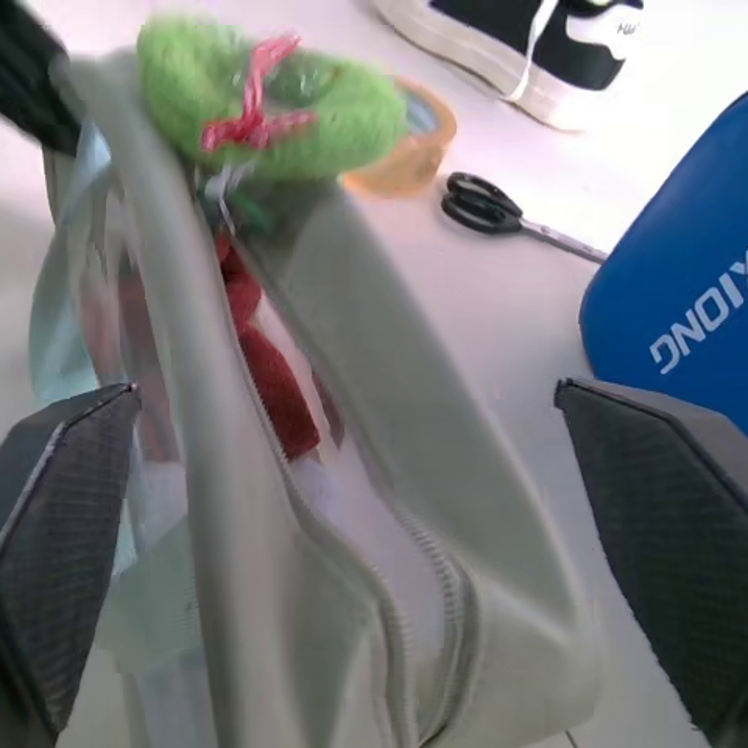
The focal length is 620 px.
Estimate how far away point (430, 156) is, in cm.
41.9
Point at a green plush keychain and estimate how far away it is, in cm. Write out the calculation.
Position in the image: (271, 109)
Opposite edges: (143, 83), (401, 135)
Size in the image = √((401 - 143)² + (135 - 83)²) = 263 px
Physical size ≈ 7.1 cm
Distance = focal length · physical size / size in the image = 620 · 7.1 / 263 = 16.7 cm
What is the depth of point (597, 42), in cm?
49.6
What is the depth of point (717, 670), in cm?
6.5
